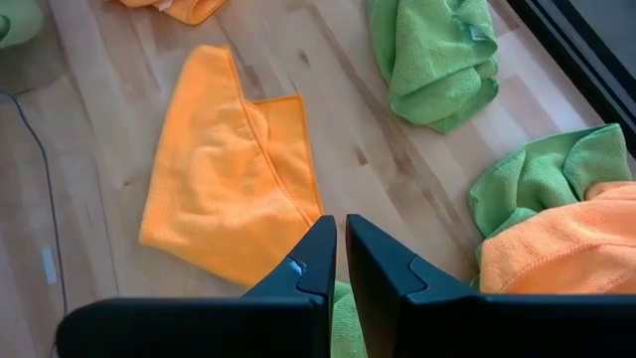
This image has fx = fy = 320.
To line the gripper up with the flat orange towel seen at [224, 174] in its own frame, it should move 107 millimetres left and 60 millimetres down.
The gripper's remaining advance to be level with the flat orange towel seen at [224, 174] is 220 millimetres.
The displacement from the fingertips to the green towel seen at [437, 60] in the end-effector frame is 119 millimetres right, 52 millimetres up and 271 millimetres forward.
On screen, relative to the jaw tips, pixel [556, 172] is higher.
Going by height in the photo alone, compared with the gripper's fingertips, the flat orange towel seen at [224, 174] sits higher.
